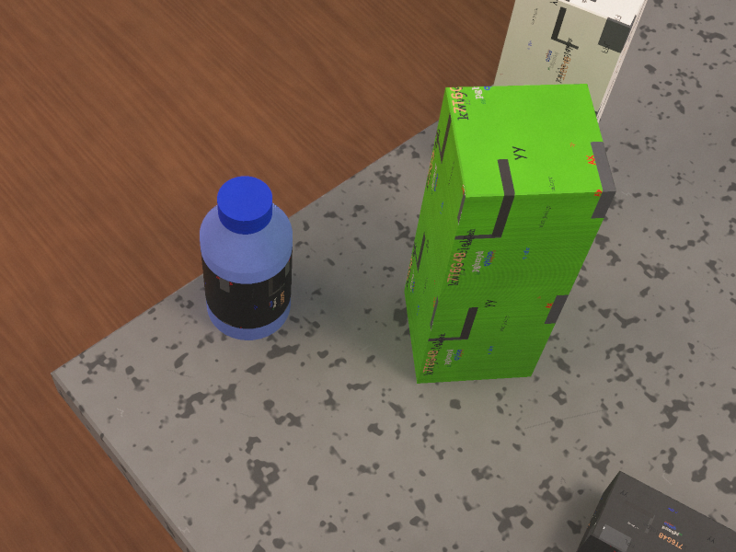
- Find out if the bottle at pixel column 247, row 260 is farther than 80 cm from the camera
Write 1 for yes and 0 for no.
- 0
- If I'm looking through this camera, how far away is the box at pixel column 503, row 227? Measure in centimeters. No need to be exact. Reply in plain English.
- Looks like 52 cm.
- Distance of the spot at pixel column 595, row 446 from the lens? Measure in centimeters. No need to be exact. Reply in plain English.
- Its depth is about 65 cm.
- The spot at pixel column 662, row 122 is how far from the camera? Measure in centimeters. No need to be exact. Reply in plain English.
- Approximately 79 cm.
